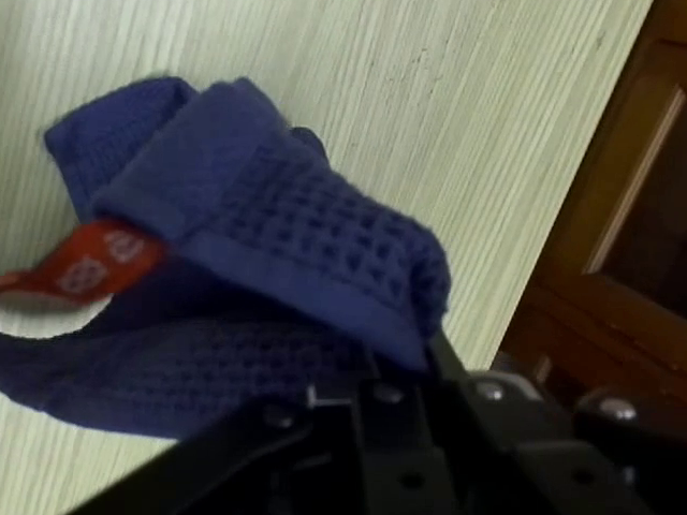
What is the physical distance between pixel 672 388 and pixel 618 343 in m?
0.105

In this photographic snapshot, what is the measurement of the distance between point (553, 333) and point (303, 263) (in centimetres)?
128.5

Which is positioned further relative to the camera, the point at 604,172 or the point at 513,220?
the point at 604,172

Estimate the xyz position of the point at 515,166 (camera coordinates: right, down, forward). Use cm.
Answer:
(10.3, -5.5, 49.1)

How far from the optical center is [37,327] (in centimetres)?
36.4

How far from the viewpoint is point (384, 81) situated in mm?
417

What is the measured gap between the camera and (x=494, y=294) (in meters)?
0.527

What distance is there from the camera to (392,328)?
14.6 cm

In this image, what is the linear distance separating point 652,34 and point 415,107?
3.308ft

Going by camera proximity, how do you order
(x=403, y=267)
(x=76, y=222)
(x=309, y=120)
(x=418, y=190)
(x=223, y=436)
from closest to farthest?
(x=223, y=436), (x=403, y=267), (x=76, y=222), (x=309, y=120), (x=418, y=190)

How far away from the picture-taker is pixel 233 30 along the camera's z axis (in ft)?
1.189

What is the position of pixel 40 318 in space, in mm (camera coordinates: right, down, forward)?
(-146, 29, 362)

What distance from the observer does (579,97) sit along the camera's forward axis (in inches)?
19.41

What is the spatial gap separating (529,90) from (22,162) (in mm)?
289

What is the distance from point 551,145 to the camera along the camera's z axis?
0.498 m

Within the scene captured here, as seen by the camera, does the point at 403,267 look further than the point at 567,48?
No

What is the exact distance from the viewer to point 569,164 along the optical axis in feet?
1.688
